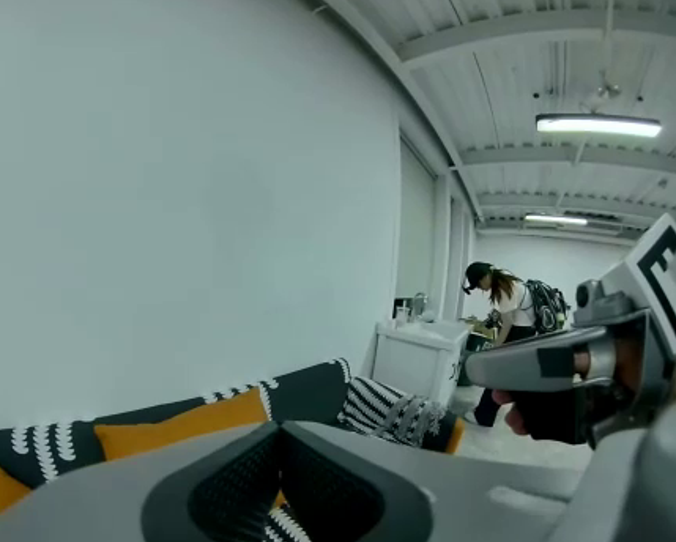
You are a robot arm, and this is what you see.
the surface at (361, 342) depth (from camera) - 56.9 inches
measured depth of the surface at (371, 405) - 42.4 inches
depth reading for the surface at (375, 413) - 41.1 inches
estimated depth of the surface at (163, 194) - 22.8 inches
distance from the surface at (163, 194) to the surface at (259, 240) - 14.5 inches
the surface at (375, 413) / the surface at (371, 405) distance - 1.8 inches
